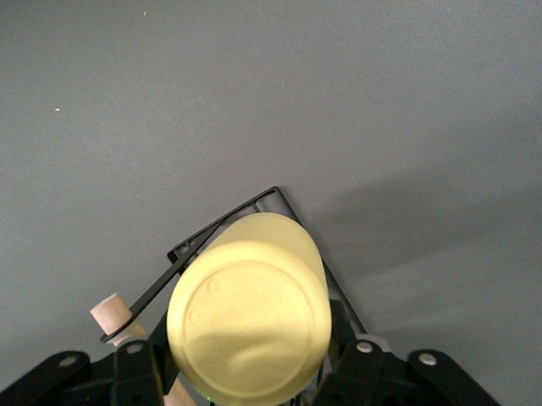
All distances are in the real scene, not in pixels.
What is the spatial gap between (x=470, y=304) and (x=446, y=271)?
0.042 meters

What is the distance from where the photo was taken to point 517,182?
0.279 m

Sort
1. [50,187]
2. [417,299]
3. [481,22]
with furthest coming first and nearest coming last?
[50,187] → [417,299] → [481,22]

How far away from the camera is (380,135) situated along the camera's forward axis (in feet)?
0.935

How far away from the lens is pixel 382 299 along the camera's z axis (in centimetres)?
32.0

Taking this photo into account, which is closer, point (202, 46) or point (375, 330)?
point (202, 46)

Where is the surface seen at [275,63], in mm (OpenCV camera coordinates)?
(2, -122, 282)

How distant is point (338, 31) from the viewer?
270mm

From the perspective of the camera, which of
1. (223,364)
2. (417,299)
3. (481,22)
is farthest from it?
(417,299)

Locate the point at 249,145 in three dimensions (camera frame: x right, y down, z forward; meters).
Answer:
(-0.022, -0.054, 0.301)

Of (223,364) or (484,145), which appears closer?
(223,364)

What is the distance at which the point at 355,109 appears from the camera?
28.3 centimetres

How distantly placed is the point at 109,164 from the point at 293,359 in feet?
0.945

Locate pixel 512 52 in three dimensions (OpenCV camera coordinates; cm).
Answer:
(19.0, -12.0, 25.7)

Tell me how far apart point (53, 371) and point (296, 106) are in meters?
0.249

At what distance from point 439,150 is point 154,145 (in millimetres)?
259

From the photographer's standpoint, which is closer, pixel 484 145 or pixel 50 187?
pixel 484 145

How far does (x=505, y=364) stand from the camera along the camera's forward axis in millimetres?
320

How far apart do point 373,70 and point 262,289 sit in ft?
0.768

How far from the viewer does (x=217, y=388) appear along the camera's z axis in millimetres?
112

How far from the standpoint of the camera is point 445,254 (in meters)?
0.302

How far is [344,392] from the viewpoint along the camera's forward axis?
0.085 meters

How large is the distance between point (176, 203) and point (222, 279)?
230mm
